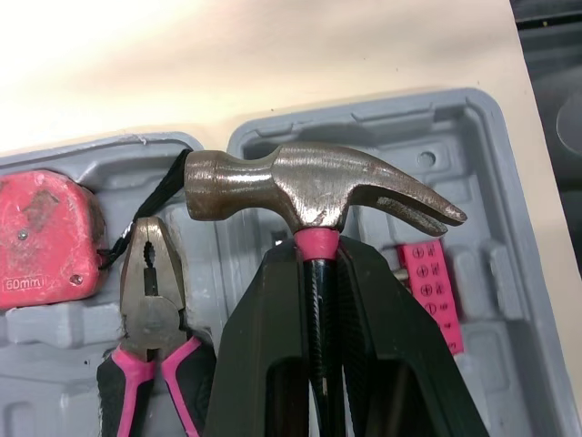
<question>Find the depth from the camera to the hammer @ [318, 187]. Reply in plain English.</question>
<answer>Close to 0.093 m.</answer>
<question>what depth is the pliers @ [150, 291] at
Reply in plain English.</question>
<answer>Looks like 0.150 m.</answer>
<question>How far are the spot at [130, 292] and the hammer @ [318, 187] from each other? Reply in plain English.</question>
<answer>Best guess: 0.102 m.</answer>
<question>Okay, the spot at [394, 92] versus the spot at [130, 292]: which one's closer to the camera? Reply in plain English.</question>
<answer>That would be the spot at [130, 292].</answer>
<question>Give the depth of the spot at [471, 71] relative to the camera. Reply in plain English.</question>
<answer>The depth is 0.179 m.</answer>
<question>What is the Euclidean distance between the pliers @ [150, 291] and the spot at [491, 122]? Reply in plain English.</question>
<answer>0.162 m or so.</answer>
